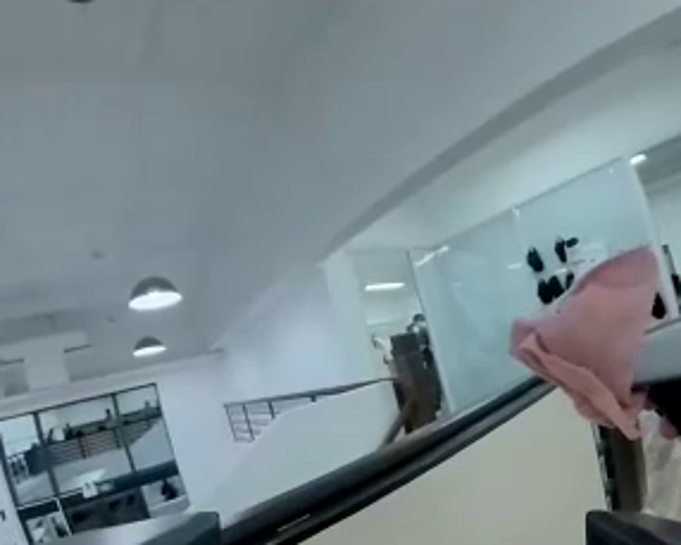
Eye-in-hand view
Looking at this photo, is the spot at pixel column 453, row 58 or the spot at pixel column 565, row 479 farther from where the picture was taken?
The spot at pixel column 453, row 58 is further away.
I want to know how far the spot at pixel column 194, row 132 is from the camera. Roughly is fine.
Looks like 324 centimetres.
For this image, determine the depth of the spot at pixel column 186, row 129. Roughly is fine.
That's 317 centimetres.
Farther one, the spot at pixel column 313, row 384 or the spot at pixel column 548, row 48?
I think the spot at pixel column 313, row 384.
